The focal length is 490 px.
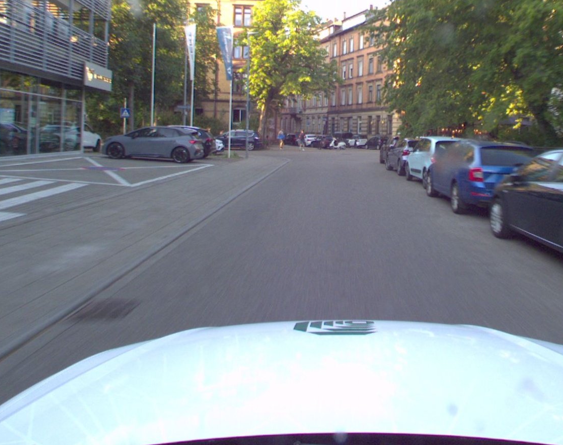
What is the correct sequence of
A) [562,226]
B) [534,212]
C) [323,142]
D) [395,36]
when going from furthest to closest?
[323,142] → [395,36] → [534,212] → [562,226]

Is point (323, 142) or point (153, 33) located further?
point (323, 142)

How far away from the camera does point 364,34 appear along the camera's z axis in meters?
16.8

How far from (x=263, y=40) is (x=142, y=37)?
12.9 meters

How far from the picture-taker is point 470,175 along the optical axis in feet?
29.4

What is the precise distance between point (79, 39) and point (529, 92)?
2045cm

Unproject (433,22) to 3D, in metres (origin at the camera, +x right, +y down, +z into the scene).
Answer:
(4.66, -6.00, 13.90)

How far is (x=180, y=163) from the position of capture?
848 inches

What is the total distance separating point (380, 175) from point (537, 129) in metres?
7.39

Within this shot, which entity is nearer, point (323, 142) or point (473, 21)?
point (473, 21)

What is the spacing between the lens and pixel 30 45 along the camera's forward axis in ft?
56.4

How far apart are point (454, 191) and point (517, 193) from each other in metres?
3.00

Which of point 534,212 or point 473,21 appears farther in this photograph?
point 473,21

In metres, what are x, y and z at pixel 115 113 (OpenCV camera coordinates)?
(-14.76, -9.84, 44.97)

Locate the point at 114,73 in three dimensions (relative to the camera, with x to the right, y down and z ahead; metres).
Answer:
(-8.61, -7.71, 25.56)

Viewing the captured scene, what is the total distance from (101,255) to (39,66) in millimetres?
14141

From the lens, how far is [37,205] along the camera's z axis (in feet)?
32.0

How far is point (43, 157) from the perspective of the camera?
20633 millimetres

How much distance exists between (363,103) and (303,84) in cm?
1778

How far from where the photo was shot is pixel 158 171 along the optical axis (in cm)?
1763

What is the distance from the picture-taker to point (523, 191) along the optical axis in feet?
21.3

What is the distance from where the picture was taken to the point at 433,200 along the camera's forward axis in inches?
456

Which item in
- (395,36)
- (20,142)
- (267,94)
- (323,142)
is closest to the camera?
(395,36)
